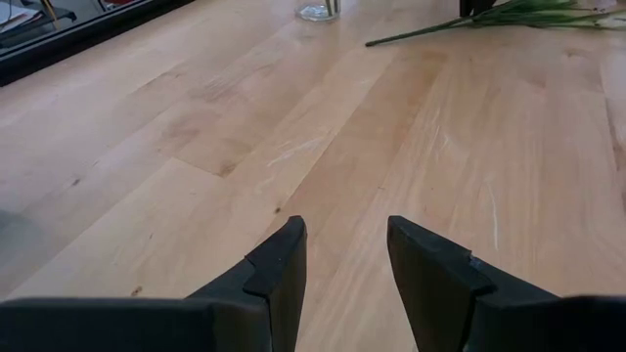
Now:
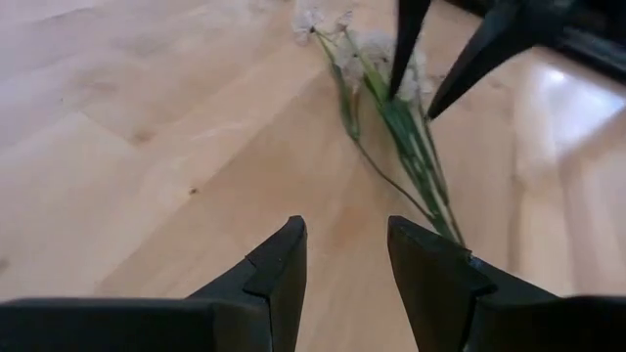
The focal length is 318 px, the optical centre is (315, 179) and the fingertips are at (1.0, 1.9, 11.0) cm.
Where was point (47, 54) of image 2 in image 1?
[143, 116]
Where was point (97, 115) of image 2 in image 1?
[188, 158]
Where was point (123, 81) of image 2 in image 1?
[203, 125]
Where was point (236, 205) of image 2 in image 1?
[317, 219]
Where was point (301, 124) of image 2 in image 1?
[368, 132]
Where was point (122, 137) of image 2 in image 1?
[210, 172]
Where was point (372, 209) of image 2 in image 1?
[454, 206]
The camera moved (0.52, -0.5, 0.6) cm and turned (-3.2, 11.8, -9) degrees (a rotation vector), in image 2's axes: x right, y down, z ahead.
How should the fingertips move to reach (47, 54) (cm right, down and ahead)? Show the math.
Same point in image 1: (143, 116)
Lens distortion: small, but there's too little parallax to triangulate reliably
Estimated depth ≈ 21.6 cm
Right of the camera ≈ -18.4 cm
Down from the camera ≈ -8.6 cm
From the fingertips = (right, down, depth) - fingertips = (-18.4, -8.6, 21.6) - (1.0, 1.9, 11.0) = (-19.4, -10.5, 10.6) cm
Would closing now pinch that exact spot? no
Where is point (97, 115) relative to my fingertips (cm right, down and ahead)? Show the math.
Same point in image 1: (188, 158)
Lens distortion: small, but there's too little parallax to triangulate reliably
Estimated depth ≈ 19.5 cm
Right of the camera ≈ -13.5 cm
Down from the camera ≈ -4.0 cm
From the fingertips = (right, down, depth) - fingertips = (-13.5, -4.0, 19.5) - (1.0, 1.9, 11.0) = (-14.5, -5.9, 8.5) cm
Would closing now pinch that exact spot? no
